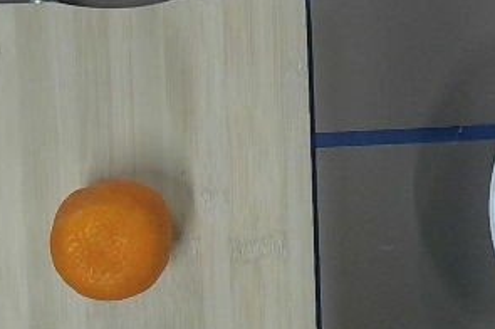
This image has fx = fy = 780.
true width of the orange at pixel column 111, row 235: 7.0 centimetres.
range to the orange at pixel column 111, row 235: 45.2 centimetres.
